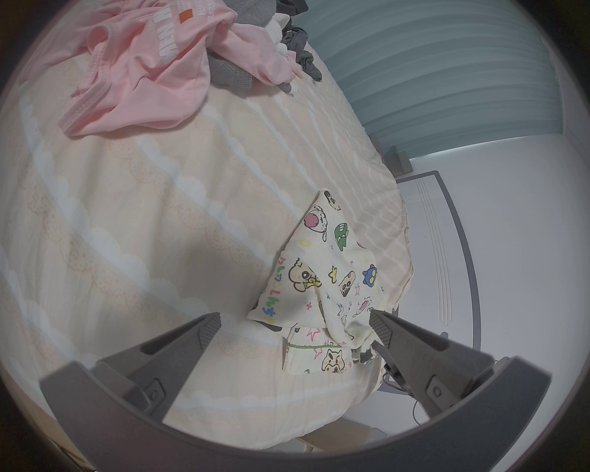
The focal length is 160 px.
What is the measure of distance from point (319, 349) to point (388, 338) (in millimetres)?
154

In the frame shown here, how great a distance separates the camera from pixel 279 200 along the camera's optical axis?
19.5 cm

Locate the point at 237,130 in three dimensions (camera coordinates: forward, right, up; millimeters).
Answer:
(159, -66, 124)

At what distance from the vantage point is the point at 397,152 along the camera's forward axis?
48.32 inches

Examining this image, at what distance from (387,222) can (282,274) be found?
1.786ft

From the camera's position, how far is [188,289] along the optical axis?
0.337ft

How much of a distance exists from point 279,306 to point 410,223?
43.90 inches

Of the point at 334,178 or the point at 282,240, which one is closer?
the point at 282,240

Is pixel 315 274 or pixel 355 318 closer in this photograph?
pixel 315 274

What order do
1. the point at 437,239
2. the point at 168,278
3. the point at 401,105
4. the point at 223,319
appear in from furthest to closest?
the point at 401,105 → the point at 437,239 → the point at 223,319 → the point at 168,278

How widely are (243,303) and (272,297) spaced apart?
0.03m

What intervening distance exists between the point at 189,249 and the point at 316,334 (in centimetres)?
18.6

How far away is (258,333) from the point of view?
140 millimetres

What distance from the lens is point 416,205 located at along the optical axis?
948 mm

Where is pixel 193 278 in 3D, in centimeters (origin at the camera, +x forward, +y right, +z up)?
(10.7, -7.6, -3.2)

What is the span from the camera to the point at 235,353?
0.389ft

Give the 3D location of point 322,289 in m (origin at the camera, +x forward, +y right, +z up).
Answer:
(0.164, 0.031, -0.057)

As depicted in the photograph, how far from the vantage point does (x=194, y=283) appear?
10.6 cm

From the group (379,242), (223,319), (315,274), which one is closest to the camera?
(223,319)

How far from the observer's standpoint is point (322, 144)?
32.2cm

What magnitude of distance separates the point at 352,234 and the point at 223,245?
228 millimetres

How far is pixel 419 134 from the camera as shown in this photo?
1039 mm
